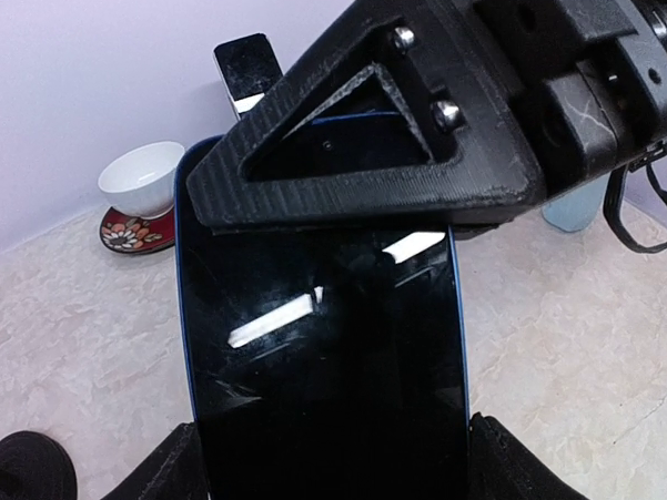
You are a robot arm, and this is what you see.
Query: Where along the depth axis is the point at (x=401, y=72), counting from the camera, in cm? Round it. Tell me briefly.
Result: From the viewpoint of this photo, the point at (x=401, y=72) is 9 cm away.
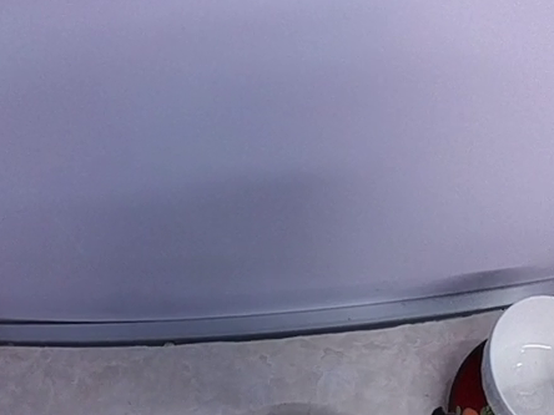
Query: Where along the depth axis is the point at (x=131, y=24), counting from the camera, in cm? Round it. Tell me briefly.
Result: From the viewpoint of this photo, the point at (x=131, y=24) is 20 cm away.
